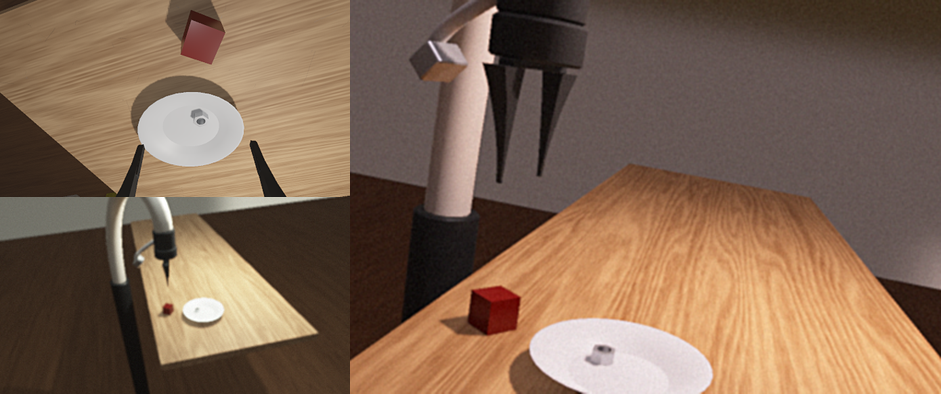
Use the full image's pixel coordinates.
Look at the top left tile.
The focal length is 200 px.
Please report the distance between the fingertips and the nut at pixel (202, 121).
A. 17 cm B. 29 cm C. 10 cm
A
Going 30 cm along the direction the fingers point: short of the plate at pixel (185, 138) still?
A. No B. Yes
A
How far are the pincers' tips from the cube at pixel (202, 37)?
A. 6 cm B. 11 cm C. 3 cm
B
